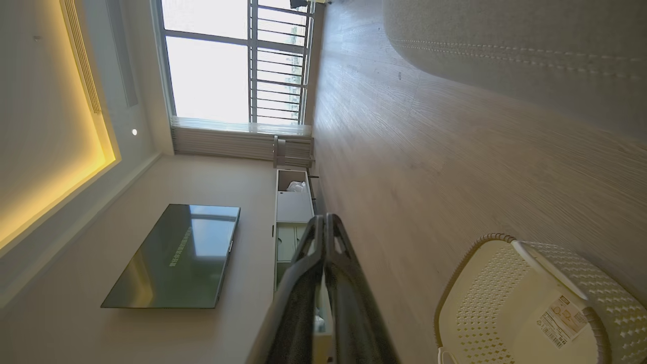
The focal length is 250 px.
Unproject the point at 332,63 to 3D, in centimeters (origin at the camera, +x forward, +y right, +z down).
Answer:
(244.8, 10.5, -115.0)

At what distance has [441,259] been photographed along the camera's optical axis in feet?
2.51

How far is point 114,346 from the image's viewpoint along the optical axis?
148.4 centimetres

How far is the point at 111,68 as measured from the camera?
2675 mm

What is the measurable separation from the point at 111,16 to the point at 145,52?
0.47m

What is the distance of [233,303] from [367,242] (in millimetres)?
1131

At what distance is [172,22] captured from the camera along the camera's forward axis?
3.03 metres

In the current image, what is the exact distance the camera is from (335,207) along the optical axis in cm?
215.5

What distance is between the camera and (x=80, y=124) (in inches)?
95.12

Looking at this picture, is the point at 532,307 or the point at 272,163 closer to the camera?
the point at 532,307

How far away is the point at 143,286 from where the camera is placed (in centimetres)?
176.5

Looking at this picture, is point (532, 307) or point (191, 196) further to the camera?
point (191, 196)

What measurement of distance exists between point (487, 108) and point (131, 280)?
233.7 cm

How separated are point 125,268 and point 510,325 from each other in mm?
2367

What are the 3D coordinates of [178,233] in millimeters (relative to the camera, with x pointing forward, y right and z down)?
(2244, -1292, 470)

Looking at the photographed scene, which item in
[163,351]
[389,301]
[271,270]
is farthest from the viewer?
[271,270]

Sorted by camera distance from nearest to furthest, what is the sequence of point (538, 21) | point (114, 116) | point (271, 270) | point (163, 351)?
point (538, 21), point (163, 351), point (271, 270), point (114, 116)

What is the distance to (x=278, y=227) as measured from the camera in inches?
80.42

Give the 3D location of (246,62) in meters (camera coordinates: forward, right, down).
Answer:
(3.346, -1.017, -1.596)

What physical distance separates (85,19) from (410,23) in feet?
10.66

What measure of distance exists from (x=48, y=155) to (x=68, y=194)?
386mm

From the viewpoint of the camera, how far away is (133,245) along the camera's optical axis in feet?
7.12
